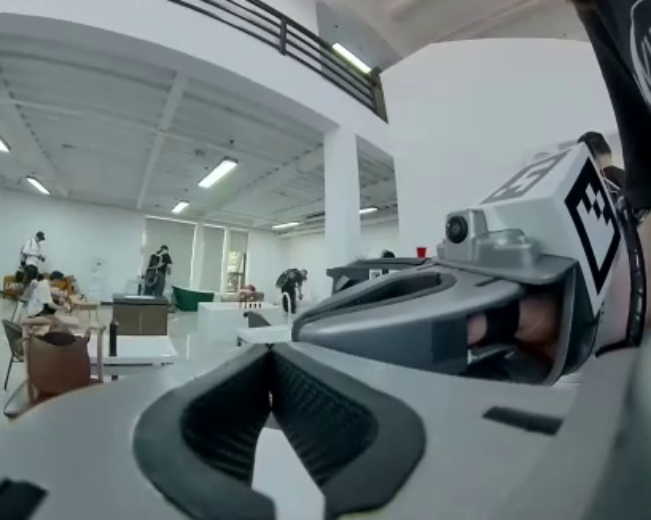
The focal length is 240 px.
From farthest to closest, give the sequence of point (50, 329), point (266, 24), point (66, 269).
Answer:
point (66, 269) → point (266, 24) → point (50, 329)

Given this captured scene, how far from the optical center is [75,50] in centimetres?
79.4

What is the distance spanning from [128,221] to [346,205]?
5149 millimetres

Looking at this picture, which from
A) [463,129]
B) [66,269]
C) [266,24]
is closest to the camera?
[266,24]

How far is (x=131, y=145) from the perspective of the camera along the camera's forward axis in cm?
238.6

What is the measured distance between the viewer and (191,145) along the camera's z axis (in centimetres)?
265.1

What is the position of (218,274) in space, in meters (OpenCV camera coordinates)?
(-2.338, 0.365, 4.993)

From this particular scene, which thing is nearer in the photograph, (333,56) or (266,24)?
(266,24)

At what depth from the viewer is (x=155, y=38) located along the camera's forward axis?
89.0cm

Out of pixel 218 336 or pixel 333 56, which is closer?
pixel 333 56

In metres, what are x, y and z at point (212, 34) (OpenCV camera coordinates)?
(-0.751, -1.688, 1.181)

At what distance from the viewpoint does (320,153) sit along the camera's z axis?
304.7cm

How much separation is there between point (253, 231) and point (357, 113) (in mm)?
3599

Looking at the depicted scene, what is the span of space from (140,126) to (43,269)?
4.514 meters

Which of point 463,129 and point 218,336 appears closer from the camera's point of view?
point 463,129

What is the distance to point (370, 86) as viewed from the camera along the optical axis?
297.7 cm

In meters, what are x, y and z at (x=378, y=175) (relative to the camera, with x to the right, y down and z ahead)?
(0.930, -1.406, 3.996)

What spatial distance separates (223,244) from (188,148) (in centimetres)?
262.9

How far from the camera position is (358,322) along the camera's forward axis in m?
0.110

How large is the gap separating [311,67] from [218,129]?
1305 mm

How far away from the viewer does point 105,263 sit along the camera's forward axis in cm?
398.2

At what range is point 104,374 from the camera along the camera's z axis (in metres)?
0.859

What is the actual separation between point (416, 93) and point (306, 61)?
1.441 metres
